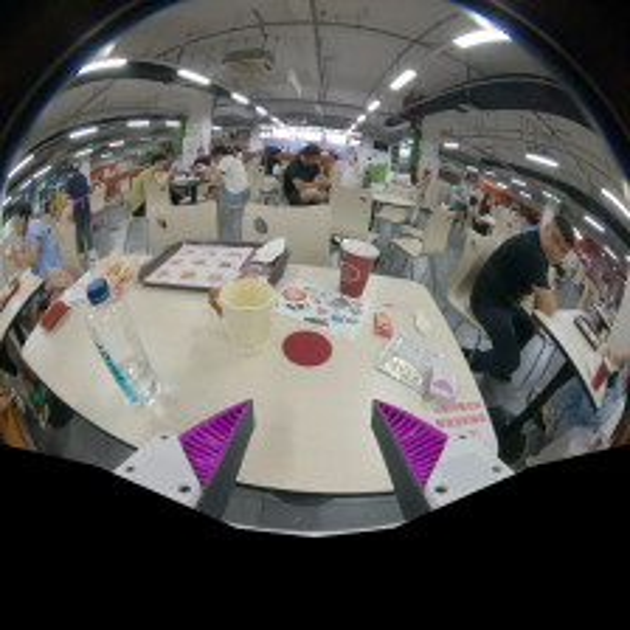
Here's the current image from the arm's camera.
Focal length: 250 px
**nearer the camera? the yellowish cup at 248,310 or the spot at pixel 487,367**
yellowish cup at 248,310

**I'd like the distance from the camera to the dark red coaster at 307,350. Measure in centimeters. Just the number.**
44.2

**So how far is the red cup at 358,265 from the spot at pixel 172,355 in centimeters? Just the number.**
43.1

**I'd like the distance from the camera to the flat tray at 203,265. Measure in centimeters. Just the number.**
64.9

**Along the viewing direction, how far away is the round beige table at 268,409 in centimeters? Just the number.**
33.7

